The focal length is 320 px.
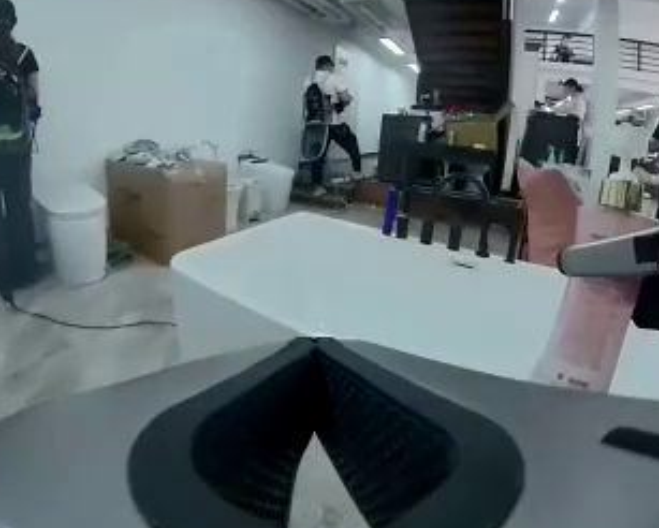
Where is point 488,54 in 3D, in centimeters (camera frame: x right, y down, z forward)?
(232.7, -280.4, 368.5)

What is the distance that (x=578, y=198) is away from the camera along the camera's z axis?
132.5 cm

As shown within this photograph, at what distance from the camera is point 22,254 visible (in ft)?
4.73

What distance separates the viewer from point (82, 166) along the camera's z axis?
1967 millimetres

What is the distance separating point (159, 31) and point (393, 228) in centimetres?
259.4

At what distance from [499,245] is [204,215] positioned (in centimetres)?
258.1

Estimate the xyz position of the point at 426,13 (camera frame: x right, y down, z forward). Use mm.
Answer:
(1334, -3135, 3282)

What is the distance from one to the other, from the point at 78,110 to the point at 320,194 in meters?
2.67

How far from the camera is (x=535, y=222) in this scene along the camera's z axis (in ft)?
5.41

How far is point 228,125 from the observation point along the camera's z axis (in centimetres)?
312.4

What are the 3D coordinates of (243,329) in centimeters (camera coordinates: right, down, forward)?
(-20.1, 16.0, 77.4)

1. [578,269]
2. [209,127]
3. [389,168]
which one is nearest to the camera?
[578,269]

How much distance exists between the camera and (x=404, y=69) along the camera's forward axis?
5918 millimetres

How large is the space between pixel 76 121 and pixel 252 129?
2.01 m

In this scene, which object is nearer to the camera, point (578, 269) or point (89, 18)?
point (578, 269)

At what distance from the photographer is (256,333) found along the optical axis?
0.75m

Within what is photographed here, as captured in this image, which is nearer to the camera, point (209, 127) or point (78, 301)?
point (78, 301)

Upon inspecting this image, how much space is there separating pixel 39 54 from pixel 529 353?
2.88 metres

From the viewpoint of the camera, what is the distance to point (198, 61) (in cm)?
251.3

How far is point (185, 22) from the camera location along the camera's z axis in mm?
2221

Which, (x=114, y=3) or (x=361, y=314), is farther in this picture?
(x=114, y=3)

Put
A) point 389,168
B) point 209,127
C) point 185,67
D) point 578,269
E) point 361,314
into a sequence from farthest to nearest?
1. point 389,168
2. point 209,127
3. point 185,67
4. point 361,314
5. point 578,269

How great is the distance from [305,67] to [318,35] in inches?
24.82
